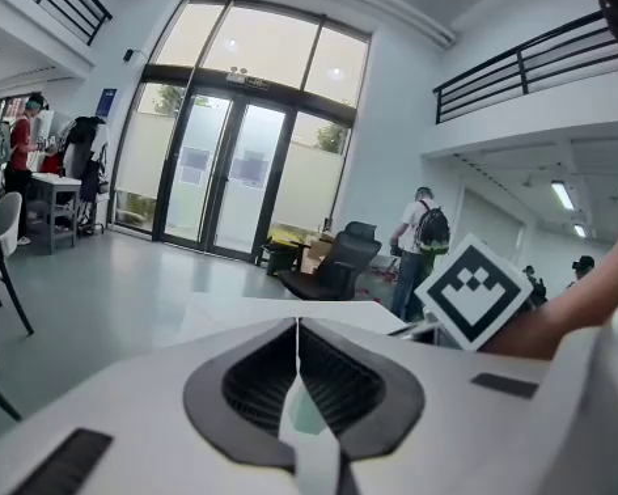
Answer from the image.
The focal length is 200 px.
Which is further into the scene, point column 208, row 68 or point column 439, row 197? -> Point column 439, row 197.
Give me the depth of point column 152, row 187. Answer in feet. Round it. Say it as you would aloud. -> Eight feet.
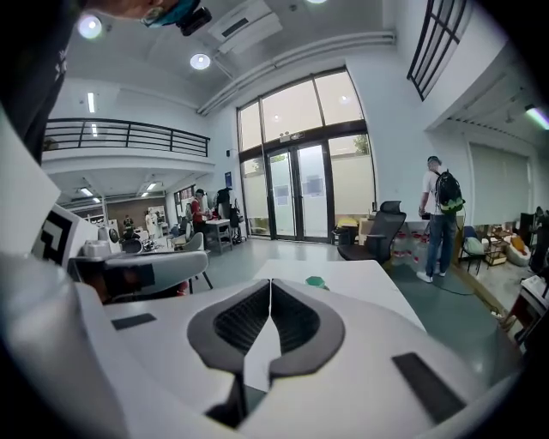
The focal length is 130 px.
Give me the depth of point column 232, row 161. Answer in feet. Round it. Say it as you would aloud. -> Twelve feet.
